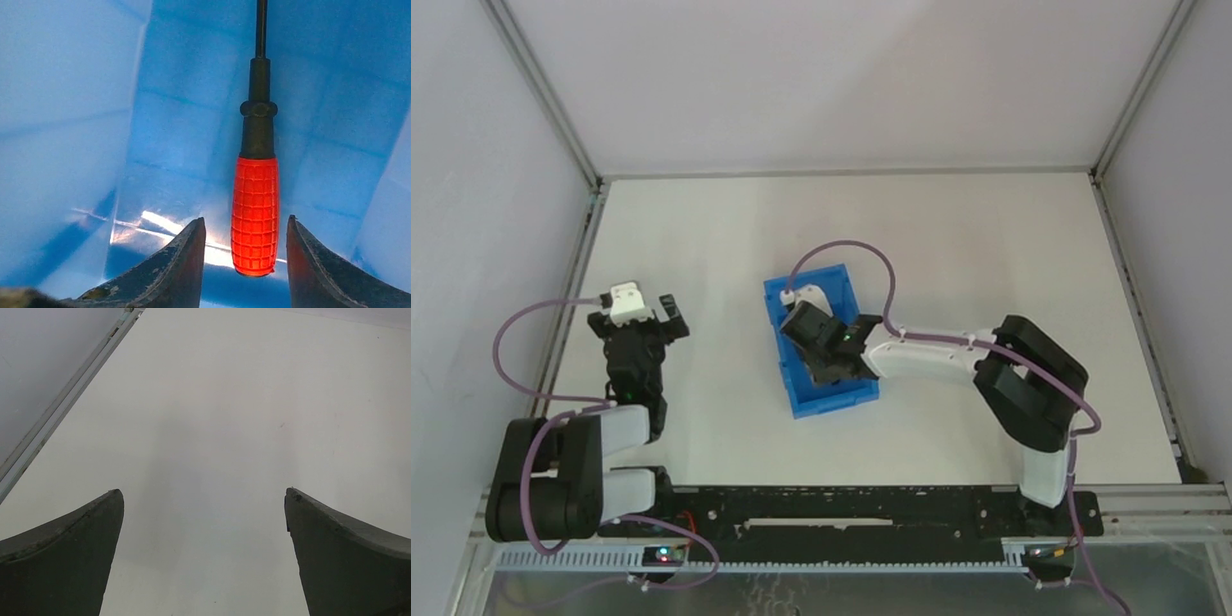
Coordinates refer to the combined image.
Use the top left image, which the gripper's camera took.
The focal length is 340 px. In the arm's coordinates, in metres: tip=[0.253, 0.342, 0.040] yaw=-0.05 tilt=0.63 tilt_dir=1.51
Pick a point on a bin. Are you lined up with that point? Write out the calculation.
Bin: pixel (21, 159)
Where the gripper would land if it went straight down: (247, 224)
Offset right in the picture ≈ -0.056 m
Offset up in the picture ≈ 0.040 m
Picture right, in the arm's axes = (cos(yaw), sin(yaw)) = (cos(-0.05), sin(-0.05)) = (0.999, -0.050)
Picture up, in the arm's axes = (-sin(yaw), cos(yaw)) = (0.050, 0.999)
Move = offset right · picture right + offset up · picture up = -0.056 · (0.999, -0.050) + 0.040 · (0.050, 0.999) = (-0.054, 0.043) m
Target = tip + move = (0.253, 0.342) + (-0.054, 0.043) = (0.199, 0.385) m
Length of the move = √((-0.054)² + 0.043²) = 0.069 m
Lined up (within 0.02 m)? 0.069 ≥ 0.02, so no
